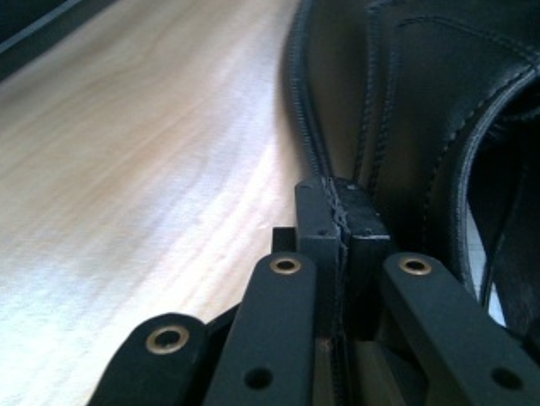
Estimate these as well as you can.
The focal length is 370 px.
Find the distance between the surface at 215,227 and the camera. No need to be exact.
14 centimetres or so.
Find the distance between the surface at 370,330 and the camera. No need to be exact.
9 centimetres or so.
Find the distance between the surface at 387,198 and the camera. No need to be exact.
11 centimetres or so.
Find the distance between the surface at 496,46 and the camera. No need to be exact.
9 centimetres or so.
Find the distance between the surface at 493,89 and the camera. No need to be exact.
9 centimetres or so.
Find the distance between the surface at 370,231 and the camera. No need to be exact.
8 centimetres or so.
